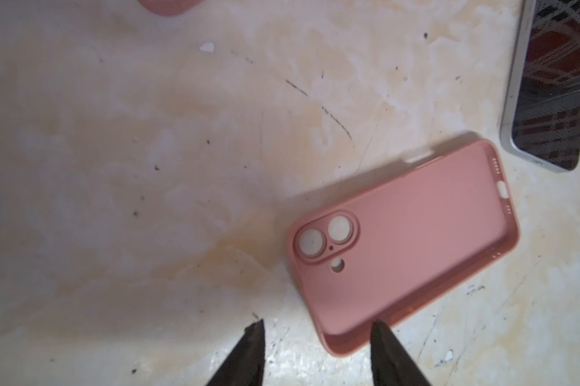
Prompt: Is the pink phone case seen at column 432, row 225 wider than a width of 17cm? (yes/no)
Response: No.

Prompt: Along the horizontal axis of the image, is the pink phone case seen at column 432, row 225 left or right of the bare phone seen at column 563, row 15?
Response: Left.

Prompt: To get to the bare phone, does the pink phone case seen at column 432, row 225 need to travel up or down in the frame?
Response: Up.

